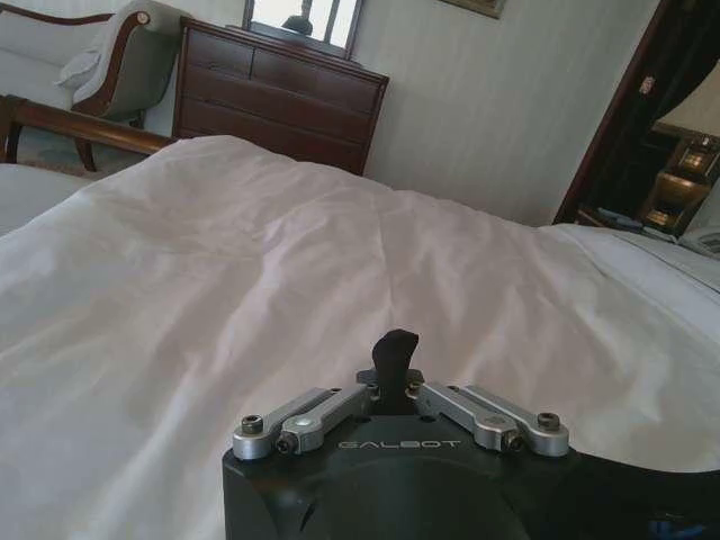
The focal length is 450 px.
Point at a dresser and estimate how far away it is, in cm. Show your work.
Pixel: (304, 104)
Opposite edges: (179, 77), (377, 118)
Size in pixels = sqrt((377 - 179)^2 + (118 - 77)^2) = 202 px
True size: about 113.1 cm
Distance from the camera = focal length * true size / size in pixels = 450 * 113.1 / 202 = 252.0 cm
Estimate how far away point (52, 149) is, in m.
2.502
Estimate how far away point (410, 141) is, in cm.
314.0
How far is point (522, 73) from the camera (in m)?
2.973
